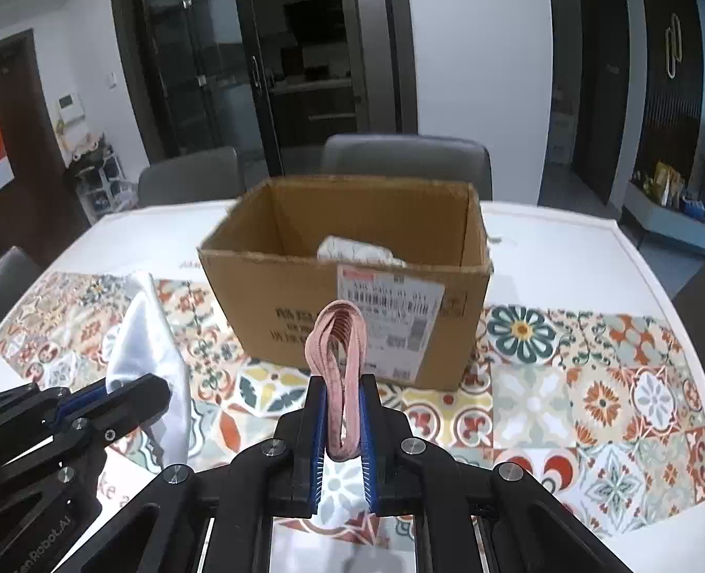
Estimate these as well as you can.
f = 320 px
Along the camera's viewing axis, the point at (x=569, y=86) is 221.5 cm out.
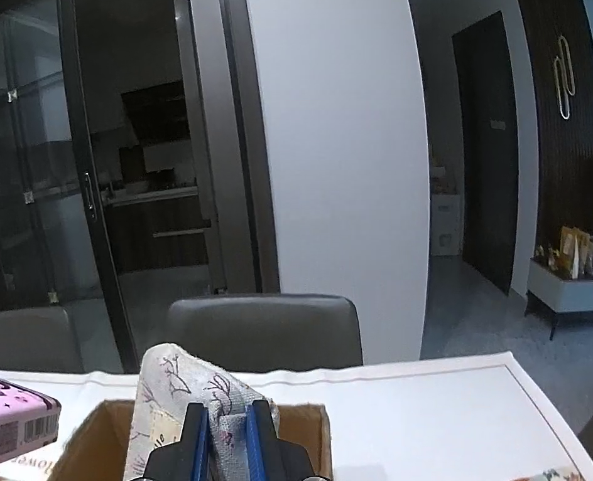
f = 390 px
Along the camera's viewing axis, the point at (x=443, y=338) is 208.1 cm out.
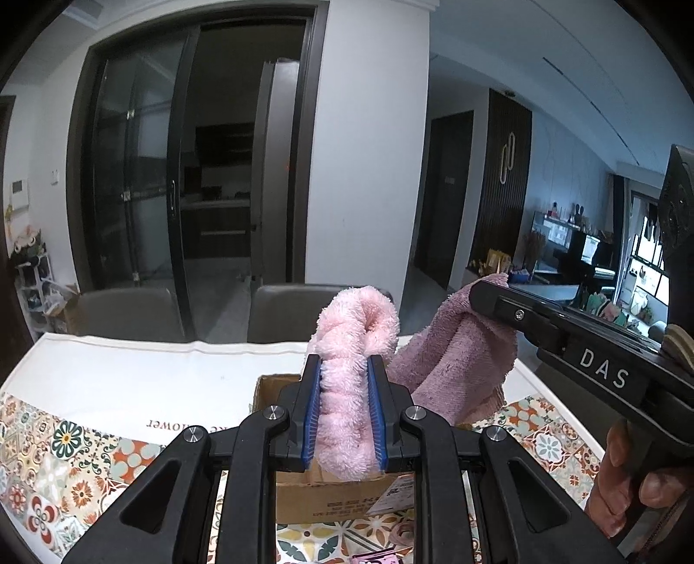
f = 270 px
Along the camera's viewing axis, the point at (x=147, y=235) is 121.2 cm out.
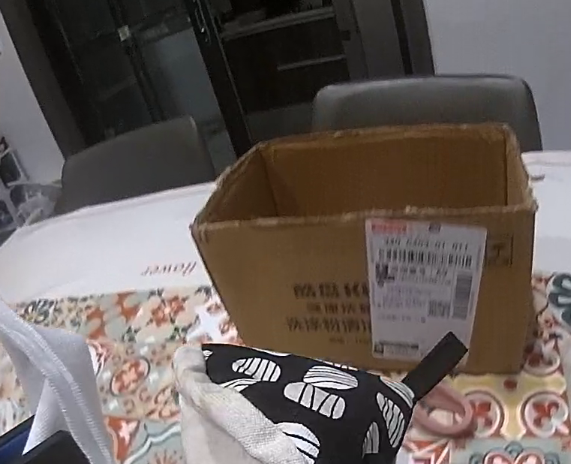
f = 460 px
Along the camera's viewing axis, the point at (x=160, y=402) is 39.2 cm out.
